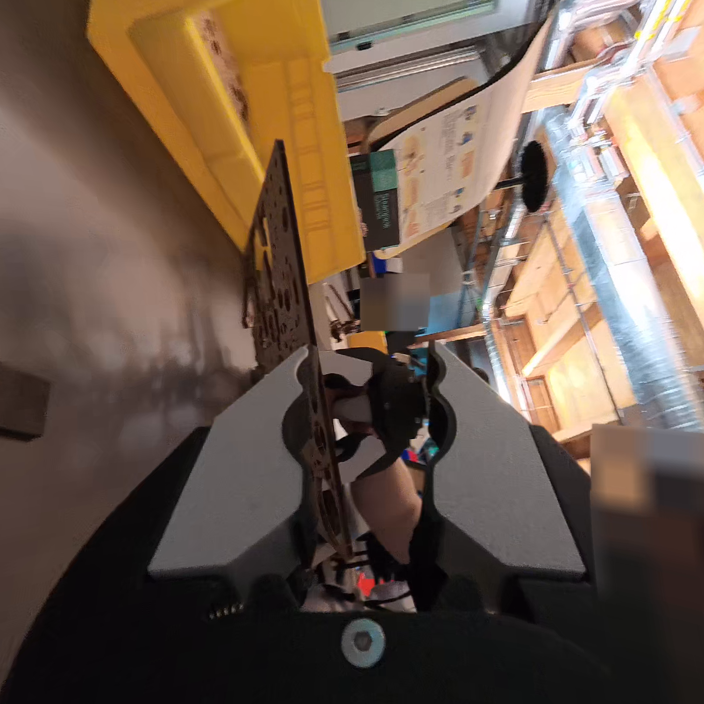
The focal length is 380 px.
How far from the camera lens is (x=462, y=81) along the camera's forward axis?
0.628m

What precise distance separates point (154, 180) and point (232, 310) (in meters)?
0.096

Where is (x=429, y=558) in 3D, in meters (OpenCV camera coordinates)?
(0.111, 0.296, 0.503)

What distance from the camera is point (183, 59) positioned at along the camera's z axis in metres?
0.182

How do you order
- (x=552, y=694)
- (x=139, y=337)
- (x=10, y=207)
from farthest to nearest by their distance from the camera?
(x=139, y=337), (x=10, y=207), (x=552, y=694)

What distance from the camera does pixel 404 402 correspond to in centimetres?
35.6

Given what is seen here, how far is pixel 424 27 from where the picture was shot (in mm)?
3823

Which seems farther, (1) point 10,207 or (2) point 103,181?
(2) point 103,181

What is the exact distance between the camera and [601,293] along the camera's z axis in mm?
3009

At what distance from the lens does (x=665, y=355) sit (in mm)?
2518

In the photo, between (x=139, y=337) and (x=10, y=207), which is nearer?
(x=10, y=207)

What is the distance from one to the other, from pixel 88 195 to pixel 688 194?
3.479m

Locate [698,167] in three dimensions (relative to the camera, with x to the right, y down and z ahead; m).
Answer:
(2.370, -1.237, 2.528)

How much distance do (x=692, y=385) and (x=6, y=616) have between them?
334.3 centimetres

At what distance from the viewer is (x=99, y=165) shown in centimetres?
17.9

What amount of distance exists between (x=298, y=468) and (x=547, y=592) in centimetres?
5.1

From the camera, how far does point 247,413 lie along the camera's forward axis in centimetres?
9.8

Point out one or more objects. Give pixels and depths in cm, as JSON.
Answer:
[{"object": "yellow plastic bin", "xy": [217, 78], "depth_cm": 19.9}]
